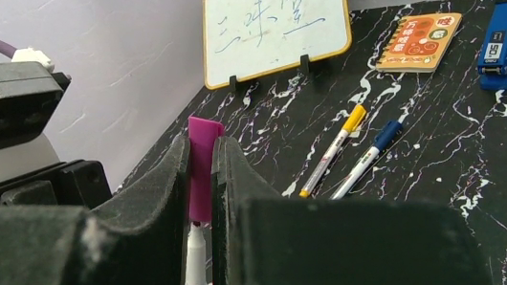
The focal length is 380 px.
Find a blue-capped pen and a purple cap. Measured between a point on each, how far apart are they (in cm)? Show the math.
Blue-capped pen: at (392, 128), depth ~ 42.2 cm
Purple cap: at (203, 131), depth ~ 14.4 cm
Gap across the image ~ 19.7 cm
Depth gap = 42.2 - 14.4 = 27.8 cm
Total distance = sqrt(gap across the image**2 + depth gap**2) = sqrt(19.7**2 + 27.8**2) = 34.1 cm
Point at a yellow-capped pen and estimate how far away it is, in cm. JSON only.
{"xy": [358, 114], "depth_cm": 47.2}
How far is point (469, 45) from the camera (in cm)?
45.1
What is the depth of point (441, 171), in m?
0.362
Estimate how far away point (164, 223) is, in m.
0.064
